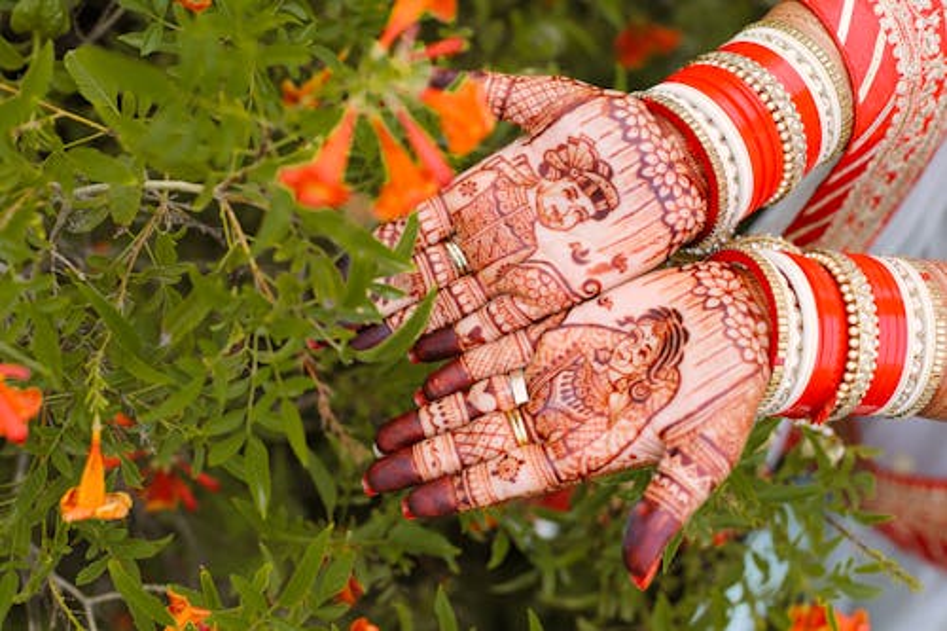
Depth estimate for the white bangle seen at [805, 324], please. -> About 0.727 m.
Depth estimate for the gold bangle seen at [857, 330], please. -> About 0.725 m.
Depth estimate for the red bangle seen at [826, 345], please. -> About 0.726 m.
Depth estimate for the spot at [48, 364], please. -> About 0.665 m.
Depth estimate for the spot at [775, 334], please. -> About 0.726 m.
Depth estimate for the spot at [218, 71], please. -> About 0.612 m.
